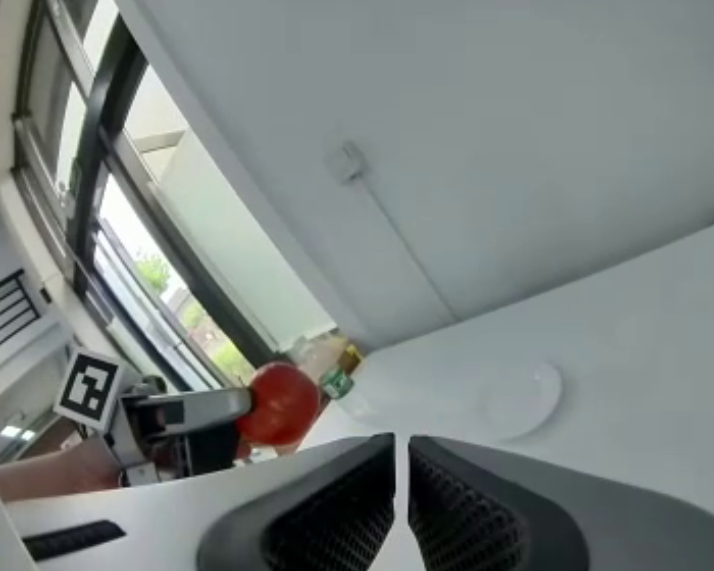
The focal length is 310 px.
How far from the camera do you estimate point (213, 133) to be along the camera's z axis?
87.9cm

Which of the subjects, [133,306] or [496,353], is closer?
[496,353]

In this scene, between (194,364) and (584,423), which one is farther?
(194,364)

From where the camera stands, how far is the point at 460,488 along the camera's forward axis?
72mm

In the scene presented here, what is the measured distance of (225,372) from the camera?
228.2 centimetres

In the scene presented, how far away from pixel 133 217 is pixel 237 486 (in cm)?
243.0

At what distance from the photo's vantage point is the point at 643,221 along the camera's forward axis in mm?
511

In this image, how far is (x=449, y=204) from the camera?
711mm

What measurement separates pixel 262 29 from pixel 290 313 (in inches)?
47.63

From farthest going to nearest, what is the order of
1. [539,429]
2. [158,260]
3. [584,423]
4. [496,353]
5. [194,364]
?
[194,364] > [158,260] > [496,353] > [539,429] > [584,423]

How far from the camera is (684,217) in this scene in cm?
45.7

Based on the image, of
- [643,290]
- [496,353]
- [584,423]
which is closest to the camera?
[584,423]

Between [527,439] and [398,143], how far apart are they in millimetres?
662

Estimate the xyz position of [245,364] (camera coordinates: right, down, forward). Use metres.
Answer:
(-0.776, 0.540, 2.089)

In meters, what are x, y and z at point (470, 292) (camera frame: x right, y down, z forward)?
(0.305, 0.020, 0.795)

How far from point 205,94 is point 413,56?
2.174 ft

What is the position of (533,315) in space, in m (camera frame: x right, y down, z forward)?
(0.350, 0.061, 0.552)

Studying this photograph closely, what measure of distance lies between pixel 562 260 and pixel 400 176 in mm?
448

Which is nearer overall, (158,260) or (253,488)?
(253,488)

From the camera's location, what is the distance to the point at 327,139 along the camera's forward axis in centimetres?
76.5

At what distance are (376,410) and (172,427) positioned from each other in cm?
49.6

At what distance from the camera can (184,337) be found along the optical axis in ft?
7.299

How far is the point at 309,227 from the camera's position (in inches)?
35.90
